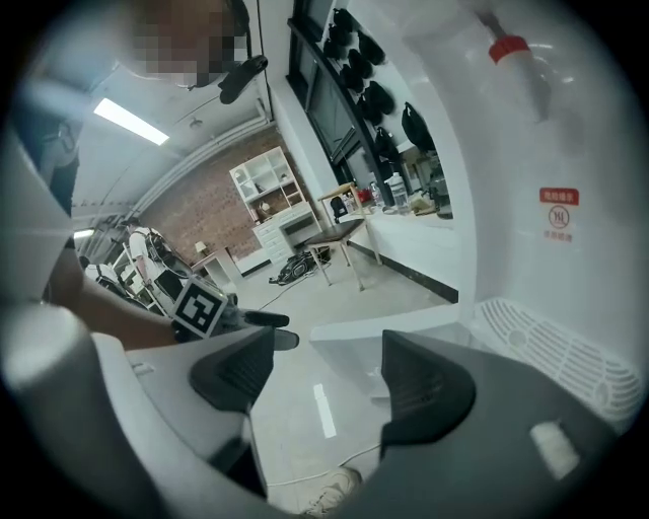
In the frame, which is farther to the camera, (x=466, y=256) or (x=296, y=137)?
(x=296, y=137)

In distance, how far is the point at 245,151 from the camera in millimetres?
2457

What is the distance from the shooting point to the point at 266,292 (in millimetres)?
1725

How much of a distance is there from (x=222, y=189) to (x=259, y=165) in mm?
914

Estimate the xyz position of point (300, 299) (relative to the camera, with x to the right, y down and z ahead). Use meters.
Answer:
(-0.233, 0.354, 1.260)

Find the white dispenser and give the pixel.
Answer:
(527, 151)

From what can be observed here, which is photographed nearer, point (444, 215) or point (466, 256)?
point (466, 256)

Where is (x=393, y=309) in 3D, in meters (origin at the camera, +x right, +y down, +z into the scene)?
(0.345, 0.276, 0.756)

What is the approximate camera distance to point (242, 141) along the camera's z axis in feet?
7.816

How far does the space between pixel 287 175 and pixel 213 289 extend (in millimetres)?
2895

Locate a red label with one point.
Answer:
(558,214)

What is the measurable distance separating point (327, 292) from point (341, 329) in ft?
3.005

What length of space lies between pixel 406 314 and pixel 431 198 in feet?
1.967

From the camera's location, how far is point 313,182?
208.3 cm

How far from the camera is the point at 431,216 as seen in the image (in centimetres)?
64.1

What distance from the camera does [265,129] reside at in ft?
7.886

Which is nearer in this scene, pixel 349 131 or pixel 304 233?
pixel 349 131

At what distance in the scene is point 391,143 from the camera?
2.869 feet

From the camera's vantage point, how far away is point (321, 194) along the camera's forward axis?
1.994 meters
